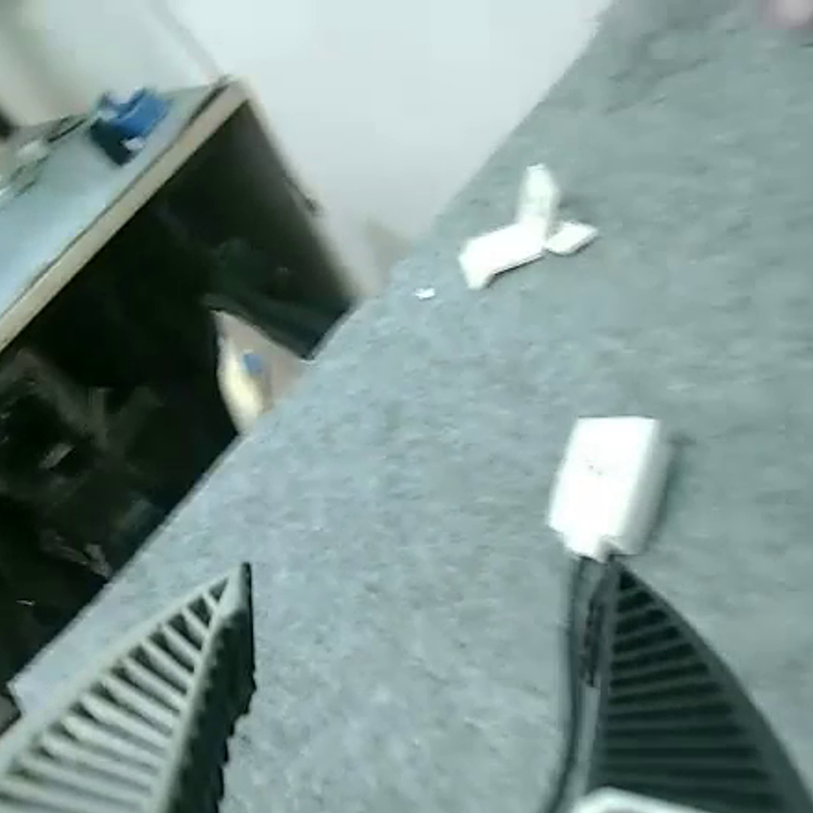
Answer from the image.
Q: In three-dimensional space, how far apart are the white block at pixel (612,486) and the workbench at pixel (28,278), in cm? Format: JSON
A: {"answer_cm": 104.2}
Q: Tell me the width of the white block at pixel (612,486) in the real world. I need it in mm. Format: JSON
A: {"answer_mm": 38}
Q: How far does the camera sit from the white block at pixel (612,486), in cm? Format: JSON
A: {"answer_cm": 28.7}
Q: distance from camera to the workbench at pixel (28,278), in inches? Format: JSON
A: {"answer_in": 45.4}
